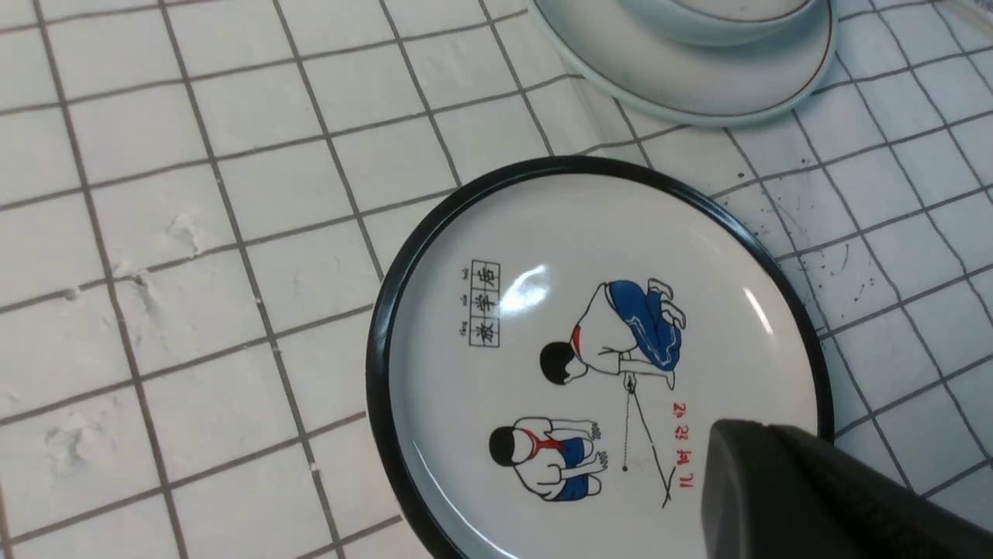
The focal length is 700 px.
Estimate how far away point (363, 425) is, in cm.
26.4
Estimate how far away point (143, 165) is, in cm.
28.1
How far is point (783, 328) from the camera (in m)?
0.30
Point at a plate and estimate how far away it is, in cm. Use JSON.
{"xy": [591, 323], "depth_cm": 29.2}
